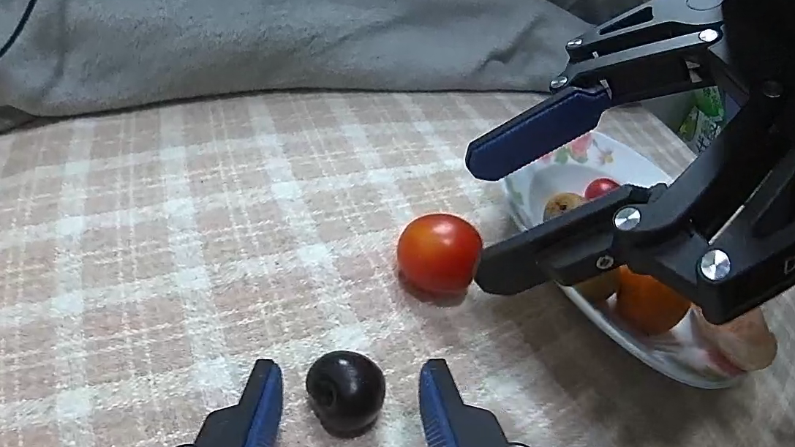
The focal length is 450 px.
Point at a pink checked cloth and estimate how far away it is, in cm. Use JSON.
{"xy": [69, 289], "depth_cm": 14.0}
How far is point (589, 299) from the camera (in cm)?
17.4
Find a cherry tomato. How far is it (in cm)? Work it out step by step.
Position in the image: (439, 249)
Edge pixels: (426, 291), (449, 214)
Apparent span = sqrt((449 - 426)^2 + (291 - 214)^2) = 80 px
Real span: about 3.0 cm
Distance = focal length * real span / apparent span = 450 * 3.0 / 80 = 16.9 cm
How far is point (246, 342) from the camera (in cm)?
14.5
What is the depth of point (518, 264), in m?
0.12
